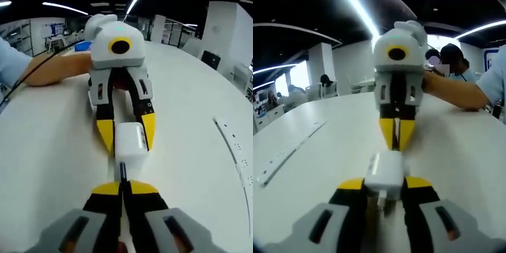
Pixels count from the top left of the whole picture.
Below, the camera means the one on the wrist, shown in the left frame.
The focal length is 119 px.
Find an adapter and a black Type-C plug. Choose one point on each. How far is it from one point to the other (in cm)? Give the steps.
Adapter: at (130, 141), depth ≈ 13.6 cm
Black Type-C plug: at (122, 170), depth ≈ 13.0 cm
Difference across the image ≈ 3.3 cm
Depth difference = 13.6 - 13.0 = 0.6 cm
Distance = √(difference across the image² + depth difference²) = √(3.3² + 0.6²) = 3.4 cm
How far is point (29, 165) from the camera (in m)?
0.131
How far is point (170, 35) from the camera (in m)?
4.054
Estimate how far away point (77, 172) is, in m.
0.139
